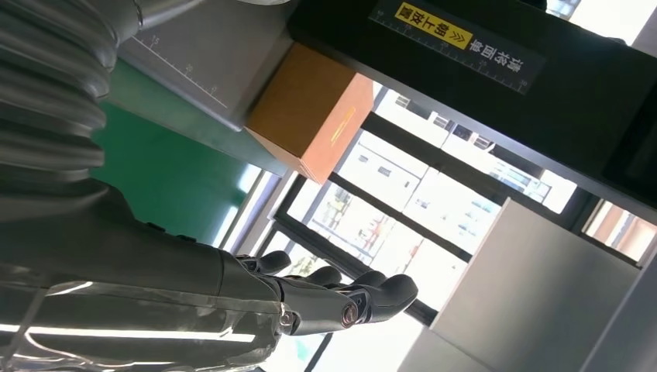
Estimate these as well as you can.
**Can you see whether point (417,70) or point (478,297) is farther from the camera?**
Point (478,297).

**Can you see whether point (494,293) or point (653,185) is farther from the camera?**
Point (494,293).

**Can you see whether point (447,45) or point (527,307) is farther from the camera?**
Point (527,307).

